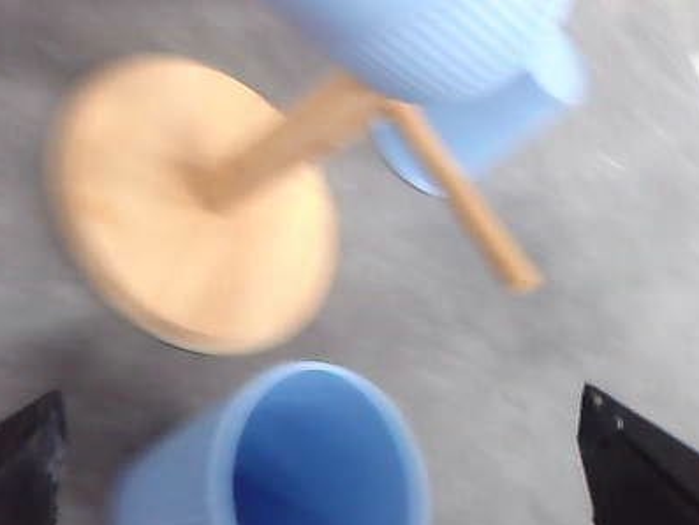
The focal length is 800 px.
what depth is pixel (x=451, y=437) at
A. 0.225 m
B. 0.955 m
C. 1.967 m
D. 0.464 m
D.
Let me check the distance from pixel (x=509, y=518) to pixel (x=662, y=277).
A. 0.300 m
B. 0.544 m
A.
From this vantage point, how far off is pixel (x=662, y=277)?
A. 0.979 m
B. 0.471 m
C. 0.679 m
C.
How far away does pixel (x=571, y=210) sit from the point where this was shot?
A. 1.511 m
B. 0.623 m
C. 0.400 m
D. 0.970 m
B.
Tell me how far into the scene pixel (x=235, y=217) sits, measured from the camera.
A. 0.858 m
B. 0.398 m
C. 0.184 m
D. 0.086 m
B.
